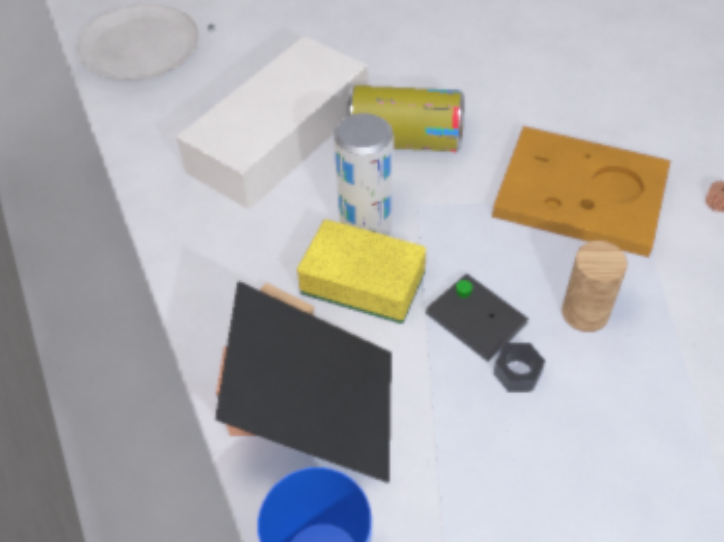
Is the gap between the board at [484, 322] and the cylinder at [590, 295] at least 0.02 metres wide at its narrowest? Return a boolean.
true

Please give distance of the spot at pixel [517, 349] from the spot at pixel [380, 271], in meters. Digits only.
0.14

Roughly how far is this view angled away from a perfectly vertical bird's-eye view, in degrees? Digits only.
38

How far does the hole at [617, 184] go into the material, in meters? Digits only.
0.01

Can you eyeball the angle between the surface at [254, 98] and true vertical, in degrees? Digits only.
90

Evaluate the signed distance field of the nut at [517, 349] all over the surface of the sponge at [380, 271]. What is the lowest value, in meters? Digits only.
0.09

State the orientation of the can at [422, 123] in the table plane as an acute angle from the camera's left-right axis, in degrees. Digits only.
5

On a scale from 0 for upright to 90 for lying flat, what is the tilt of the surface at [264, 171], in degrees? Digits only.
1

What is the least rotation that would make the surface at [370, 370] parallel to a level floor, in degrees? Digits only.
40

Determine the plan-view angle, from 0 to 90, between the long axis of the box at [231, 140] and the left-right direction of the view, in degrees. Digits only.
53

